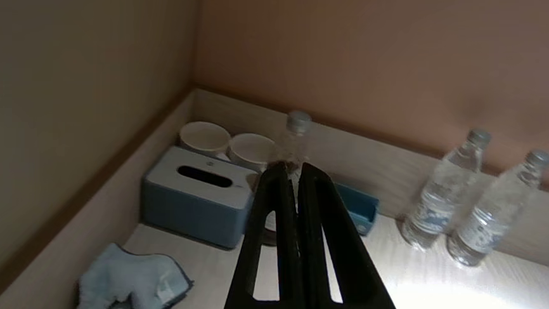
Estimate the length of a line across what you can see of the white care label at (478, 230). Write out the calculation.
True size ~ 6.3 cm
Edges: (465, 223), (499, 242)
Apparent size = sqrt((499 - 465)**2 + (242 - 223)**2) = 39 px
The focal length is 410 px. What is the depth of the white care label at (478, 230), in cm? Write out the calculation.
Depth = focal length * true size / apparent size = 410 * 6.3 / 39 = 66.2 cm
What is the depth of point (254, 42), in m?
0.668
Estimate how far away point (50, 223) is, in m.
0.432
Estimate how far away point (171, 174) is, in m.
0.628
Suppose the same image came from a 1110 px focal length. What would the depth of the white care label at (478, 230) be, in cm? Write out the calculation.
Depth = focal length * true size / apparent size = 1110 * 6.3 / 39 = 179.3 cm
